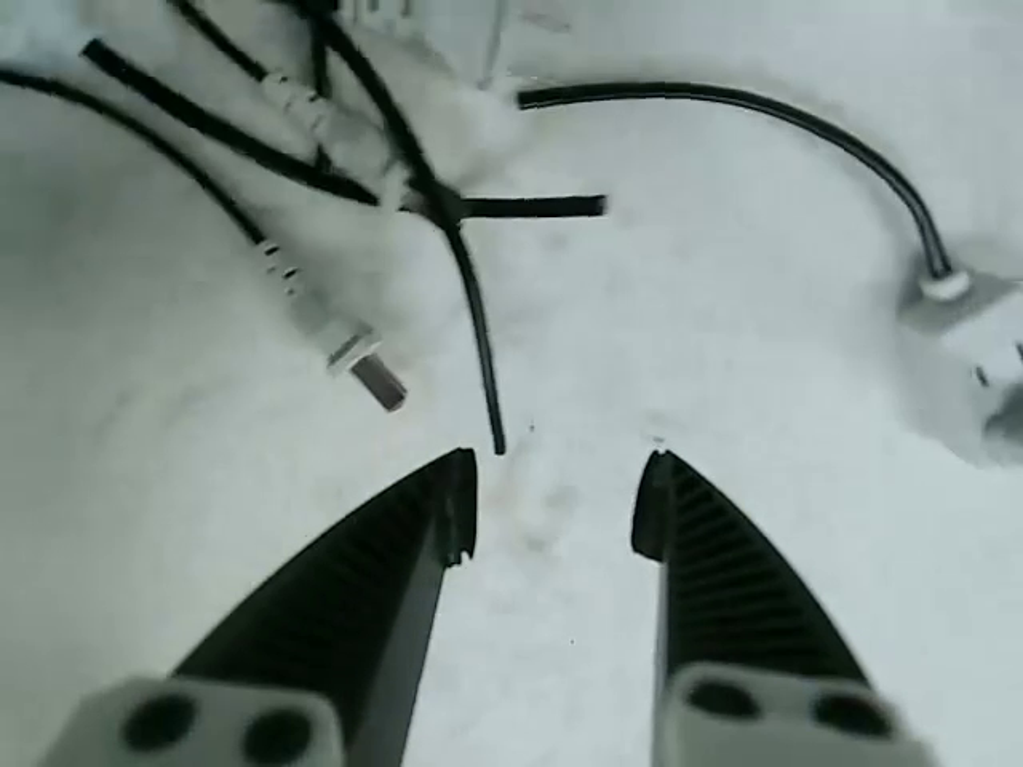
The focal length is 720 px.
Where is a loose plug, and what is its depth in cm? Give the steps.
Pixel: (363, 366)
Edge pixels: (259, 258), (403, 402)
Span in pixels = √((403 - 259)² + (402 - 258)²) = 204 px
Actual span ≈ 5.3 cm
Distance = focal length · actual span / span in pixels = 720 · 5.3 / 204 = 18.7 cm
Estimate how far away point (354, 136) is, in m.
0.177
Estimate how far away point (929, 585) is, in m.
0.240
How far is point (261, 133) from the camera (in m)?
0.180
